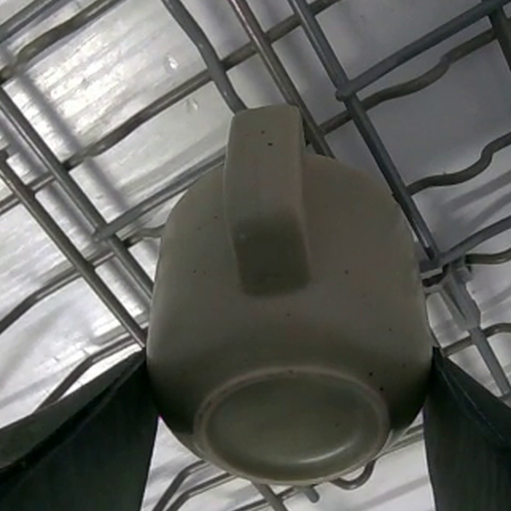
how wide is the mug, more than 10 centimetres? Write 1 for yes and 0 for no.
0

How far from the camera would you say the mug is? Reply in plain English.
The picture puts the mug at a depth of 11.5 centimetres.

